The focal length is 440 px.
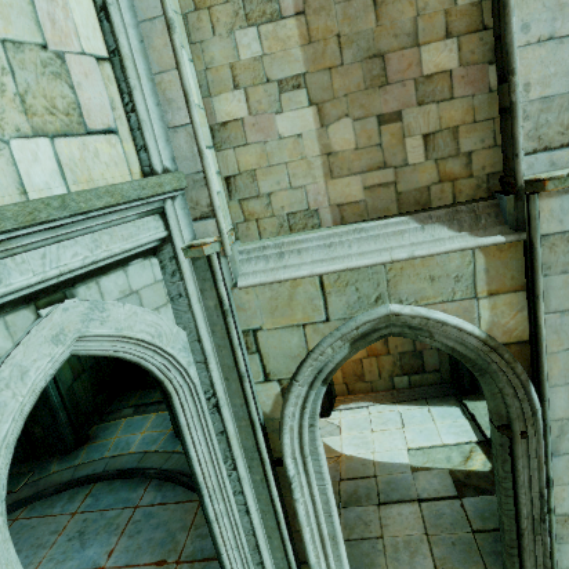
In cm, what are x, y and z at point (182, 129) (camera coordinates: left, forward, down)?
(115, 503, -177)

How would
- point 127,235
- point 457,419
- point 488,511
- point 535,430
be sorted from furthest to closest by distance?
1. point 457,419
2. point 488,511
3. point 535,430
4. point 127,235

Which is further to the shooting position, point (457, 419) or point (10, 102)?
point (457, 419)

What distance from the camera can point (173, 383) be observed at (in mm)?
5542

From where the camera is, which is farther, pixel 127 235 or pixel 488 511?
pixel 488 511

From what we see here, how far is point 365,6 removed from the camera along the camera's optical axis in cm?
495

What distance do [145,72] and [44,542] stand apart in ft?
34.3

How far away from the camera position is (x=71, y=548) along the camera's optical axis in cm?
974

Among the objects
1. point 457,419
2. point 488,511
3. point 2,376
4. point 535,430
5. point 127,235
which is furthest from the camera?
point 457,419

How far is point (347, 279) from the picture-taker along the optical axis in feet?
17.6

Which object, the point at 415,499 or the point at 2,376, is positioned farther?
the point at 415,499

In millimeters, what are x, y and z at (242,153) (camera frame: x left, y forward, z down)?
(527, 5561, -1645)

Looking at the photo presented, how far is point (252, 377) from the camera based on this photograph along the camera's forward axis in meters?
5.88

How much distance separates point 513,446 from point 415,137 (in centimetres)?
421

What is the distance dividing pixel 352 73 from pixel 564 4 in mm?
2150

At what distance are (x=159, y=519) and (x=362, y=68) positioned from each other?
32.6 ft

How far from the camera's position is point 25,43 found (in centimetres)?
393

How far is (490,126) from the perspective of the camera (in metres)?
5.18

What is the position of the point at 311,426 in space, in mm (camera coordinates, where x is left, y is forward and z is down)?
(-383, 6232, 1992)

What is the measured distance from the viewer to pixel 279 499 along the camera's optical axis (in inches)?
251

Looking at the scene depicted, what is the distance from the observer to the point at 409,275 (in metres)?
5.28

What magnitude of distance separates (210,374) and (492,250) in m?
3.73

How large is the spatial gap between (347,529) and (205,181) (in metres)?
7.17
